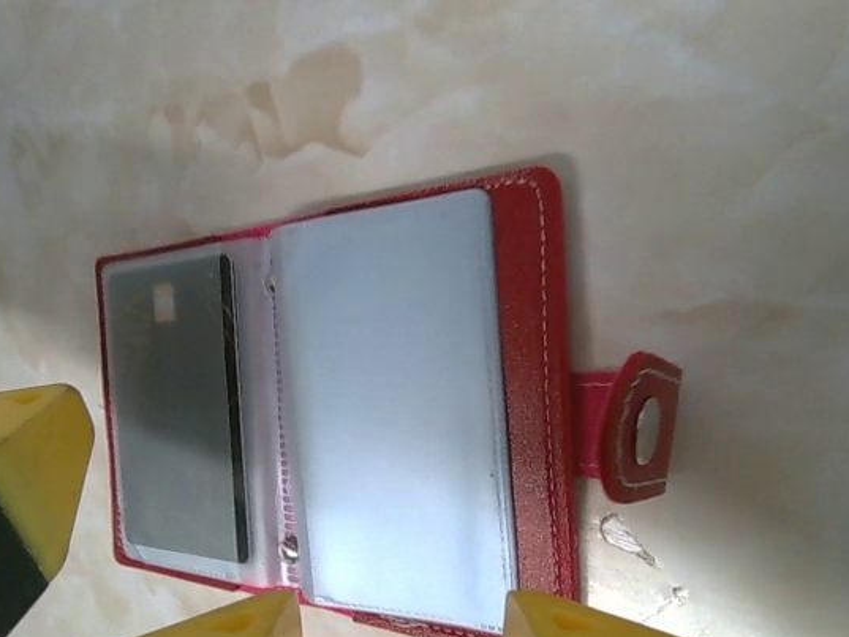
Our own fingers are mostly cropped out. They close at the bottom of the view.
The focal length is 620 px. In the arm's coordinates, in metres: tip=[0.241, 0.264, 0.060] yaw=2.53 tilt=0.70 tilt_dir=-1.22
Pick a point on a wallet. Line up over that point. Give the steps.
Wallet: at (354, 422)
Spot straight below the gripper: (524, 541)
Gap right in the picture ≈ -0.044 m
Gap up in the picture ≈ 0.022 m
Picture right, in the arm's axes = (cos(yaw), sin(yaw)) = (cos(2.53), sin(2.53)) = (-0.819, 0.574)
Picture up, in the arm's axes = (-sin(yaw), cos(yaw)) = (-0.574, -0.819)
Move = gap right * picture right + gap up * picture up = -0.044 * (-0.819, 0.574) + 0.022 * (-0.574, -0.819) = (0.023, -0.043) m
Target = tip + move = (0.241, 0.264) + (0.023, -0.043) = (0.264, 0.221) m
Length of the move = sqrt(0.023^2 + (-0.043)^2) = 0.049 m
Already lined up (within 0.02 m)? 0.049 >= 0.02, so no
